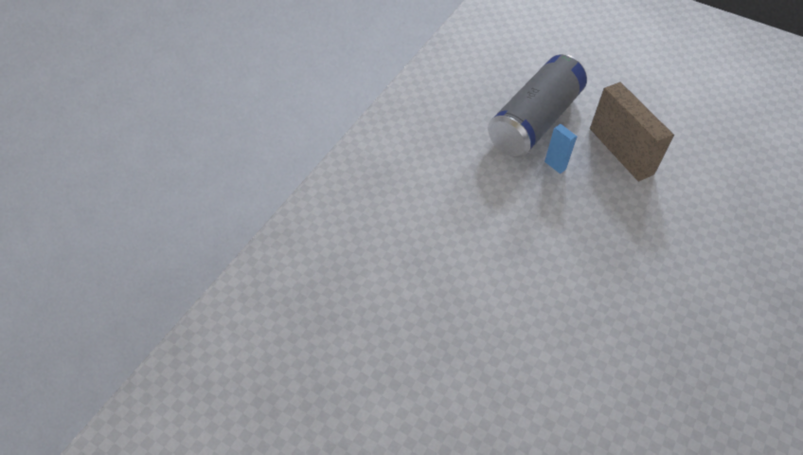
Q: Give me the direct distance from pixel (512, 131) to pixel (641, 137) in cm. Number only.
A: 13.1
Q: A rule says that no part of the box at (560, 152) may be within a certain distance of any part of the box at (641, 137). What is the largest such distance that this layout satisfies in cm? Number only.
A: 5.9
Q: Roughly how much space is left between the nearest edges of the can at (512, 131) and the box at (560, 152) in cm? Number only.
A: 1.4
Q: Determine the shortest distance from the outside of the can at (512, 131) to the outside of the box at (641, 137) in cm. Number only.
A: 2.9
